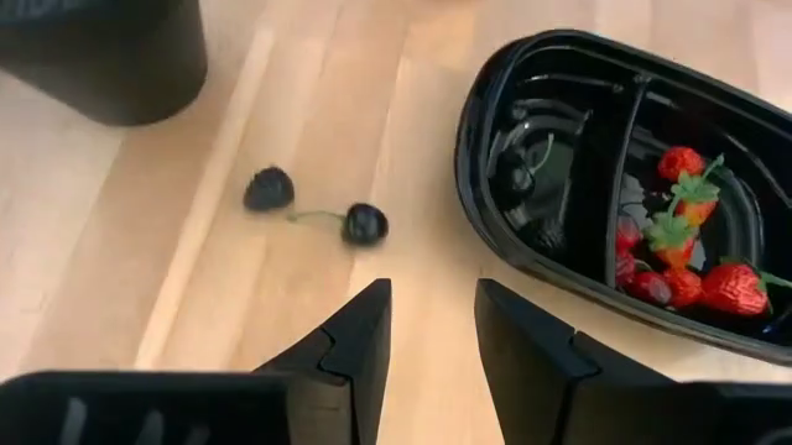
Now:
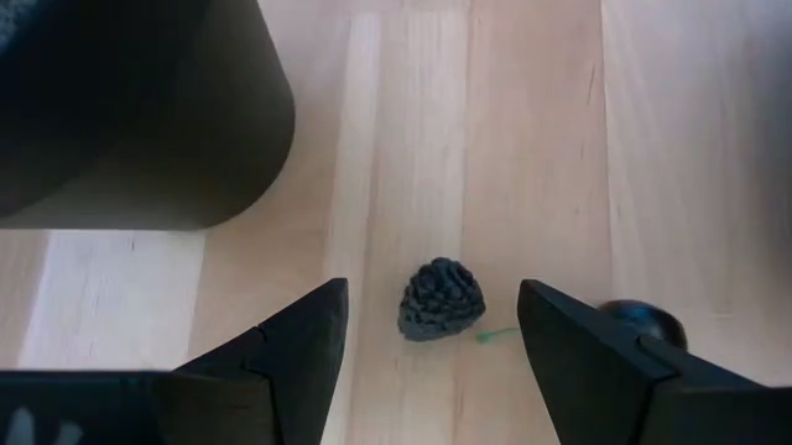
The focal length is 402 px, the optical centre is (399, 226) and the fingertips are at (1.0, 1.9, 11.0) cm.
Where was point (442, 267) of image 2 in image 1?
[274, 171]
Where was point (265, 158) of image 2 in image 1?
[182, 91]
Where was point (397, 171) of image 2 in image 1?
[263, 121]
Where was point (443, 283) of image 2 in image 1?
[274, 182]
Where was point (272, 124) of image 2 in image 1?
[193, 71]
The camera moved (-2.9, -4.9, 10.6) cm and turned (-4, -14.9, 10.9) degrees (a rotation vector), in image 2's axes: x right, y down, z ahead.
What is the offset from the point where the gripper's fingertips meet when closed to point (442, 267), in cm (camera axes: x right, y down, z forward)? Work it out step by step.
Match in image 1: (274, 171)
Lens distortion: small
Corrected for the turn = (274, 171) rotated by (4, 14.9, -10.9) degrees = (371, 160)
Shift in y = 160 - 267 = -107 px
Pixels from centre = 160 - 226 = -66 px
Depth = (focal length * move down - pixels from centre * move ahead) / shift = (402 * (-4.9) - (-66) * 10.6) / (-107) = (-1969.8 - (-699.6)) / (-107) = -1270.2 / (-107) = 11.9 cm
Right of the camera = (x - centre x) * depth / focal length = (442 - 399) * 11.9 / 402 = 1.3 cm
Down from the camera = (y - centre y) * depth / focal length = (267 - 226) * 11.9 / 402 = 1.2 cm
From the fingertips = (right, down, depth) - fingertips = (1.3, 1.2, 11.9) - (1.0, 1.9, 11.0) = (0.3, -0.7, 0.9) cm
Between the fingers? maybe
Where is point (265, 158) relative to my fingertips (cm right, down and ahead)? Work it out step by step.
Match in image 1: (182, 91)
Lens distortion: small
Corrected for the turn = (182, 91) rotated by (4, 14.9, -10.9) degrees = (278, 106)
Shift in y = 106 - 158 = -52 px
Pixels from centre = 106 - 226 = -120 px
Depth = (focal length * move down - pixels from centre * move ahead) / shift = (402 * (-4.9) - (-120) * 10.6) / (-52) = (-1969.8 - (-1272)) / (-52) = -697.8 / (-52) = 13.4 cm
Right of the camera = (x - centre x) * depth / focal length = (265 - 399) * 13.4 / 402 = -4.5 cm
Down from the camera = (y - centre y) * depth / focal length = (158 - 226) * 13.4 / 402 = -2.3 cm
From the fingertips = (right, down, depth) - fingertips = (-4.5, -2.3, 13.4) - (1.0, 1.9, 11.0) = (-5.5, -4.2, 2.4) cm
Between the fingers? no
